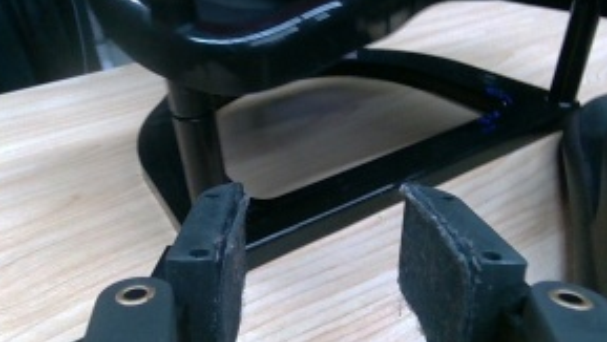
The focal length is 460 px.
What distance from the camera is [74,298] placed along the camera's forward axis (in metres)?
0.195

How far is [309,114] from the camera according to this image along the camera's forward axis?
343 millimetres

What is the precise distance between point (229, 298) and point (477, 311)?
4.2 cm

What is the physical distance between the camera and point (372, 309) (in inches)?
7.30

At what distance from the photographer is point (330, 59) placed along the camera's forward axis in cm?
16.9

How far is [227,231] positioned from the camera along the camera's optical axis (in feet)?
0.272

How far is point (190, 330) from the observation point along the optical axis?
0.073 metres

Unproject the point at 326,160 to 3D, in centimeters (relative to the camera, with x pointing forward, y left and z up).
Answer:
(28.6, -1.4, 0.6)

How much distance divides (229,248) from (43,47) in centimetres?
164.4

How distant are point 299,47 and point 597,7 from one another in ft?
0.701

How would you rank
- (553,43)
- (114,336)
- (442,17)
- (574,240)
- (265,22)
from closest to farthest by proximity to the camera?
(114,336)
(265,22)
(574,240)
(553,43)
(442,17)

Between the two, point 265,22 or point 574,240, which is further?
point 574,240

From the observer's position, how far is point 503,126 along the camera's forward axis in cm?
28.9

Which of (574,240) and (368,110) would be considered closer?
(574,240)

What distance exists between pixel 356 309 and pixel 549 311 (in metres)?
0.126

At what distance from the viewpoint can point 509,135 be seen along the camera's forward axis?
281mm

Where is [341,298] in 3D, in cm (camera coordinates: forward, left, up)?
(19.0, -1.6, -5.4)

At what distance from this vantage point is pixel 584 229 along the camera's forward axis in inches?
7.72

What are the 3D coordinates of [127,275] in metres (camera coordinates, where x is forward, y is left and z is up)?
(0.206, 0.083, -0.049)

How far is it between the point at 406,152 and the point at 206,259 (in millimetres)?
211

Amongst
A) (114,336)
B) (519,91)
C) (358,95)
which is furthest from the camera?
(358,95)

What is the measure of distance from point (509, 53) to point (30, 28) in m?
1.451

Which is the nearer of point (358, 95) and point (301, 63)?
point (301, 63)
